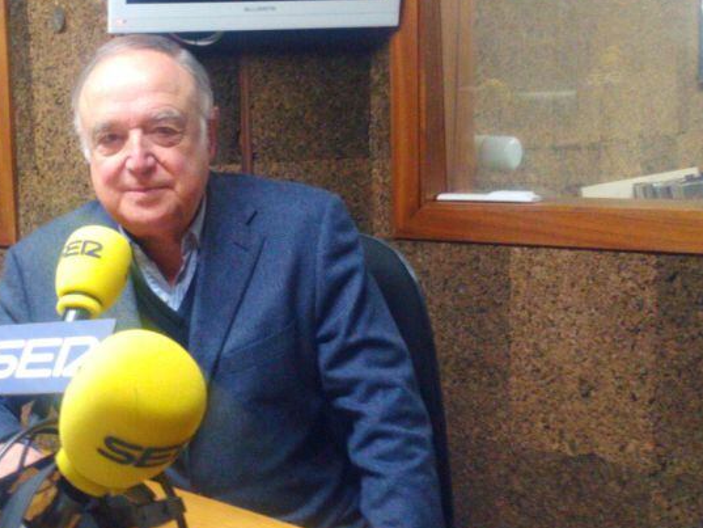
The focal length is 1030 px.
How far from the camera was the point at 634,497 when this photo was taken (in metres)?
1.90

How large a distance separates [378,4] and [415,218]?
0.43 meters

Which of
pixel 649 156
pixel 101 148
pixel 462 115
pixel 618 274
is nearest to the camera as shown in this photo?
pixel 101 148

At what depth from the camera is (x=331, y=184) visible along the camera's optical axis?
2.15m

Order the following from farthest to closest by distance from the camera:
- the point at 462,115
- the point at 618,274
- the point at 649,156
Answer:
the point at 649,156
the point at 462,115
the point at 618,274

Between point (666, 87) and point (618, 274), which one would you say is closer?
point (618, 274)

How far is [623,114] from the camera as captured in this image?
2673mm

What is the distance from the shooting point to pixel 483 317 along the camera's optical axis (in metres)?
2.03

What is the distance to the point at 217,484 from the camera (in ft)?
4.95

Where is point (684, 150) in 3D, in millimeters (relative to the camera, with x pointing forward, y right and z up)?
(2693, 852, 292)

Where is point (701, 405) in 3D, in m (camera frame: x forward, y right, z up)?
(1.82, 0.61, -0.25)

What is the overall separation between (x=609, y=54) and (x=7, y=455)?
228 cm

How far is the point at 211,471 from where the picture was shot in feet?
4.92

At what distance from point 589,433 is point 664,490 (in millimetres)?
163

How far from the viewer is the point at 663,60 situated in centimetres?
282

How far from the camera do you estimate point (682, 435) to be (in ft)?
6.05

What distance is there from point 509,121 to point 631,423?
79 centimetres

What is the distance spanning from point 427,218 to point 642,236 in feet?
1.42

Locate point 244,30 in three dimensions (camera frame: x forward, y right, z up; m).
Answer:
(2.12, -0.22, 0.48)

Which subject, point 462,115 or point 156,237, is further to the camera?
point 462,115

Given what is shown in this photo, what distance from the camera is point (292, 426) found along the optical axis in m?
1.55

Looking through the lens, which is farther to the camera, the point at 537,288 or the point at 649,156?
the point at 649,156

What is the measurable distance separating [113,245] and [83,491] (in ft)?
0.70
